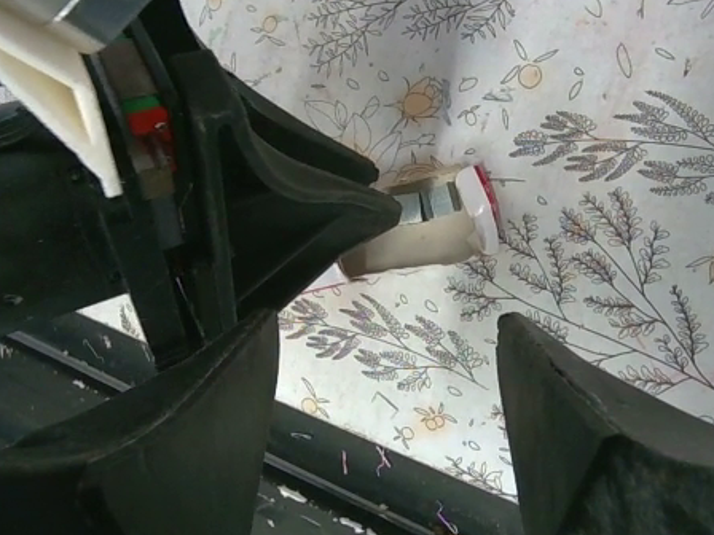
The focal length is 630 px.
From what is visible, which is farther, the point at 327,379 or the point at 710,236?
the point at 327,379

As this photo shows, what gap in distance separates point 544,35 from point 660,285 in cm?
10.4

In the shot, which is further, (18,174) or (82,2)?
(18,174)

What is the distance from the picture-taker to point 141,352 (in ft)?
1.20

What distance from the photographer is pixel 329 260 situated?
0.23 meters

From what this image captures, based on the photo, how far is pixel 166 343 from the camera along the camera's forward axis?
0.18 metres

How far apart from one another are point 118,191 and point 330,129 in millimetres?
167

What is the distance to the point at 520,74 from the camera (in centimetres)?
23.9

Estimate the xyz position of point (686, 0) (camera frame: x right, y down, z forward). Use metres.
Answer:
(0.115, -0.093, 0.208)

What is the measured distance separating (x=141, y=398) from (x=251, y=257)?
0.10 meters

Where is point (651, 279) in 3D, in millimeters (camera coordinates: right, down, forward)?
(106, 4, 220)

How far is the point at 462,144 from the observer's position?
0.830 ft

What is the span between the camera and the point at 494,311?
0.823ft

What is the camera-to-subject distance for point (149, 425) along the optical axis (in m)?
0.08

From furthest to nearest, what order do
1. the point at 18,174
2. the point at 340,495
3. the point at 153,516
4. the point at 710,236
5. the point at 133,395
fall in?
1. the point at 340,495
2. the point at 710,236
3. the point at 18,174
4. the point at 133,395
5. the point at 153,516

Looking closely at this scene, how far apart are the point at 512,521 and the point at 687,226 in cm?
14.0

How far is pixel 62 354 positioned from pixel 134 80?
0.31m

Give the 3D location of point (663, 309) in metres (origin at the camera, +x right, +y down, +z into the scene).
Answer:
(0.110, 0.015, 0.218)

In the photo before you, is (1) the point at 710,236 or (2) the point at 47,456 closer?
(2) the point at 47,456

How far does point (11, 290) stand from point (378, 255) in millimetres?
152

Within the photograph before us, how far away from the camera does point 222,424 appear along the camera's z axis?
0.10 m

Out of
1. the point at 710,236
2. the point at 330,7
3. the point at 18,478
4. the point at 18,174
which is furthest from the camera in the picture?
the point at 330,7

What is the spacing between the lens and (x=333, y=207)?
0.663 feet
